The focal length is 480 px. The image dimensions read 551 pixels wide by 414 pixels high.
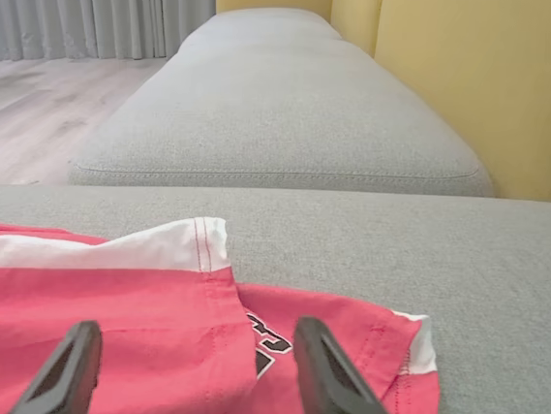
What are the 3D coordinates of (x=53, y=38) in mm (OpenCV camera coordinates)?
(-1659, -1269, 3602)

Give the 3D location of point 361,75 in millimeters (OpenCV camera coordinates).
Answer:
(153, -238, 981)

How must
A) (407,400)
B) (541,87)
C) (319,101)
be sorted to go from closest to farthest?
(407,400)
(541,87)
(319,101)

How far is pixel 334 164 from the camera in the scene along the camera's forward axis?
1.995 feet

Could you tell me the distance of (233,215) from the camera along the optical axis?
36.7 cm

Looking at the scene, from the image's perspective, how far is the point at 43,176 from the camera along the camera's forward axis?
1.459 meters

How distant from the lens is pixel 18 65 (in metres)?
3.410

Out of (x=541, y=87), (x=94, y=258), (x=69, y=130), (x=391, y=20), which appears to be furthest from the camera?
(x=69, y=130)

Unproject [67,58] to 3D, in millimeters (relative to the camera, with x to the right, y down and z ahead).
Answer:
(-1574, -1127, 3638)

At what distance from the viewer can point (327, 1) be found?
2715 mm

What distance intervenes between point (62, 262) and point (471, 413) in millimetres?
197

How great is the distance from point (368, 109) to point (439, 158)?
153 mm

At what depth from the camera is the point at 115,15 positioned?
3566 millimetres

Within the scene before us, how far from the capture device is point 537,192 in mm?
624

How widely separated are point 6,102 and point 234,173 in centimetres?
229.7

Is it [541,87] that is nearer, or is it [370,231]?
[370,231]

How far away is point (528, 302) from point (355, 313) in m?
0.118

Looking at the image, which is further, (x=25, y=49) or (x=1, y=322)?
(x=25, y=49)

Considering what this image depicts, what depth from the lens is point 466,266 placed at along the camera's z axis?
1.047ft

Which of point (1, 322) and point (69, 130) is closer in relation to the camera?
point (1, 322)

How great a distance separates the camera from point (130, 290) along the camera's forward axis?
22.1cm

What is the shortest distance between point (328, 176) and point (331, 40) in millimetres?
1048

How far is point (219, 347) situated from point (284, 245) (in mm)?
139
